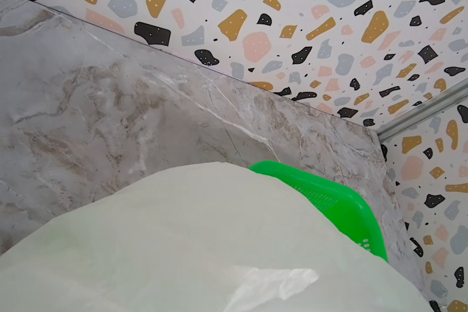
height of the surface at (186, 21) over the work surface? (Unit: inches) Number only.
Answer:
1.7
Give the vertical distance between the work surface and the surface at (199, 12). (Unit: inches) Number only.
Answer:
2.6
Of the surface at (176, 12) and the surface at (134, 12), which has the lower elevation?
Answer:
surface at (134, 12)
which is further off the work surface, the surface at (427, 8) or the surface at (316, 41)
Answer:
surface at (427, 8)
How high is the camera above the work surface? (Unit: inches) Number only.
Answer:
13.4
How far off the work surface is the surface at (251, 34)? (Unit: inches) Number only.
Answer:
2.8
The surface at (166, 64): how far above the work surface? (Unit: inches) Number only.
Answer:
0.0
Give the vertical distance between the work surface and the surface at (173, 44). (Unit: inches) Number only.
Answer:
0.0
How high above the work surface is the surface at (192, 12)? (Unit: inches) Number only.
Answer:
2.4
